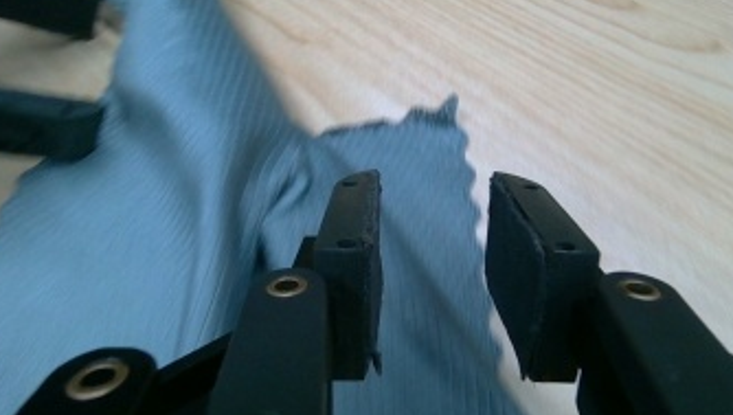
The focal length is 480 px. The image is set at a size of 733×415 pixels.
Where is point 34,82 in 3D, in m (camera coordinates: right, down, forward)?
(-0.129, -0.049, 0.191)

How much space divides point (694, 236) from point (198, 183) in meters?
0.15

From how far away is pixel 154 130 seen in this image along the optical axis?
6.41 inches

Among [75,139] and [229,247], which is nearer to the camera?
[229,247]

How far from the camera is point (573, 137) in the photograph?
15.2 centimetres

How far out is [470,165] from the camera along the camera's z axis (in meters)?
0.15

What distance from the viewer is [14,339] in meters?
0.14

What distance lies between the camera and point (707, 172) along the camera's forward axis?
14.1 centimetres

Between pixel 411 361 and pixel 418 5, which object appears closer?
pixel 411 361

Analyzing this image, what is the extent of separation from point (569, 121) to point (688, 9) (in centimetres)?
7.4

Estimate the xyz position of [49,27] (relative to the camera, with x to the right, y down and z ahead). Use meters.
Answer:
(-0.123, -0.070, 0.191)

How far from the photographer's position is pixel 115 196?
0.16m

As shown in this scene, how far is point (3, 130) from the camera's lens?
152 millimetres

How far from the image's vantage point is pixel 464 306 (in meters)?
0.12

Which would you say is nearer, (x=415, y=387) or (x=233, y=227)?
(x=415, y=387)

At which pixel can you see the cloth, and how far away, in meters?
[150,240], 0.153 meters

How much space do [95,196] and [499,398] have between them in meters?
0.14
